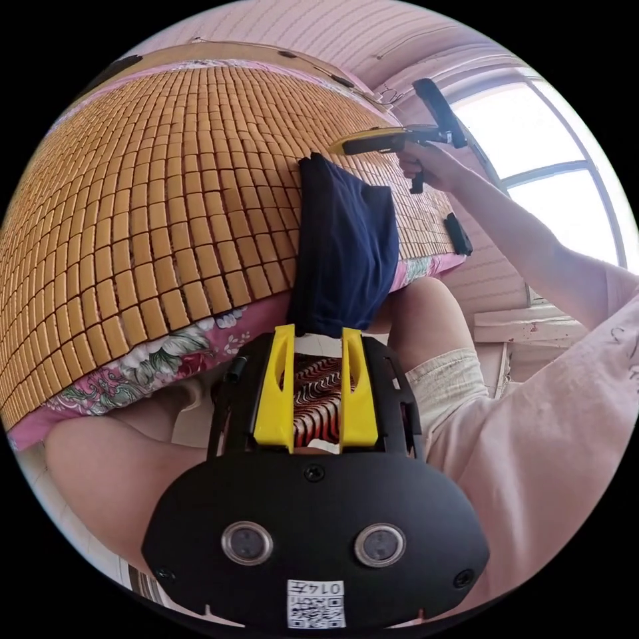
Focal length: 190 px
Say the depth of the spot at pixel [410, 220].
494 mm
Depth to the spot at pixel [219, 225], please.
200 mm
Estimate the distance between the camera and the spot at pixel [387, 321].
549 mm
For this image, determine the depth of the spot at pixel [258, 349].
97 mm
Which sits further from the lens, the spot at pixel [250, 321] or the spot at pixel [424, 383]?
The spot at pixel [424, 383]
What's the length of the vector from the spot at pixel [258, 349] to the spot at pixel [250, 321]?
147 mm
